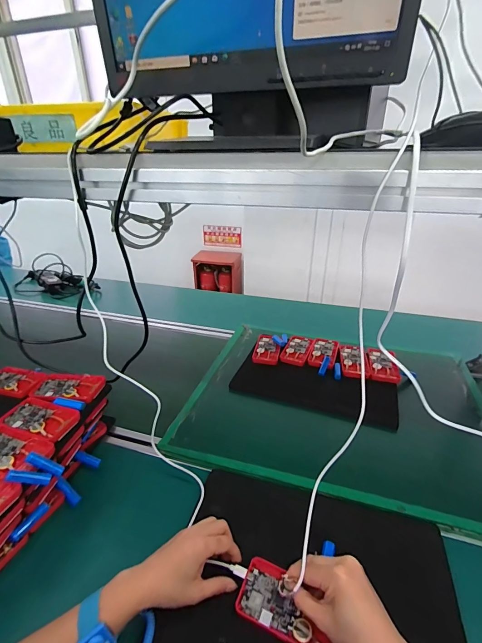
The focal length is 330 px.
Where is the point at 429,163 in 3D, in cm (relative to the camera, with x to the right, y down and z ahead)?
(18.5, -15.5, 31.8)

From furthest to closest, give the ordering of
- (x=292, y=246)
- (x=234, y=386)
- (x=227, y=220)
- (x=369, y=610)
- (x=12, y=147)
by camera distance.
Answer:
(x=227, y=220), (x=292, y=246), (x=234, y=386), (x=12, y=147), (x=369, y=610)

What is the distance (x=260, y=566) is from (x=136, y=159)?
1.742 feet

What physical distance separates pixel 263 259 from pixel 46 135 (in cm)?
171.9

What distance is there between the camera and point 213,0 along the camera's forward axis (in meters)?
0.369

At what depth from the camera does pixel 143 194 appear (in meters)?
0.430

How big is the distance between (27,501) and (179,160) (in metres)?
0.504

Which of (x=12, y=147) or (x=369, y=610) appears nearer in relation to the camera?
(x=369, y=610)

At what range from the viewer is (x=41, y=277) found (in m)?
1.308

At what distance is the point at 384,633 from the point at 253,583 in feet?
0.516

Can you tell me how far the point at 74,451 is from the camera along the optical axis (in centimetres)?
54.0

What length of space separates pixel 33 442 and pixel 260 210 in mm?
1893

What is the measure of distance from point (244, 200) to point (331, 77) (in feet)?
0.535

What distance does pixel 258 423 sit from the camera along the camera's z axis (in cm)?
71.1

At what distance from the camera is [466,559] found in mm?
429

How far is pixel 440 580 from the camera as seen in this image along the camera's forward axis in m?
0.416

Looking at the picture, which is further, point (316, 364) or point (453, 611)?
point (316, 364)

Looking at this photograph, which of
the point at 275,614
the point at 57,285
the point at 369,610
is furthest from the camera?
the point at 57,285

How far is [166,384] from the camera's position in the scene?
1.002 m

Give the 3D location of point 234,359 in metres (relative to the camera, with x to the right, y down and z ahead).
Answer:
(-0.016, 0.097, 0.835)

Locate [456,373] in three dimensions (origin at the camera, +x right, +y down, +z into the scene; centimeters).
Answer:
(52.4, 12.5, 79.1)

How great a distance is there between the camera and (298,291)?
2182 millimetres
